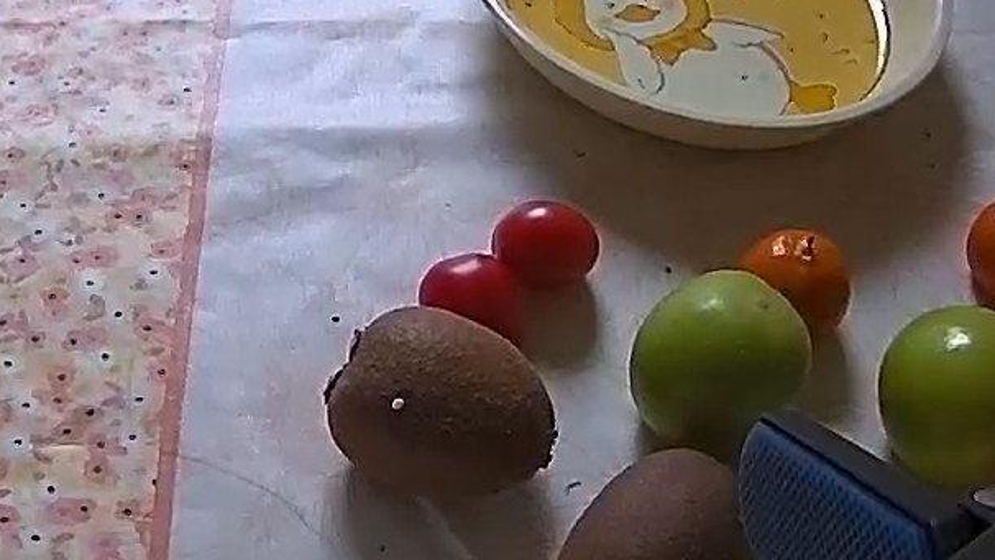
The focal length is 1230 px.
(1) Scanning the photo from the right edge inward, does the brown kiwi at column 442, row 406 show up earlier than the green fruit at column 724, row 347?
Solution: no
(2) Which sideways nudge to the brown kiwi is the risky one with the green fruit at column 724, row 347 nearby, right or left from the camera's view?
Solution: right
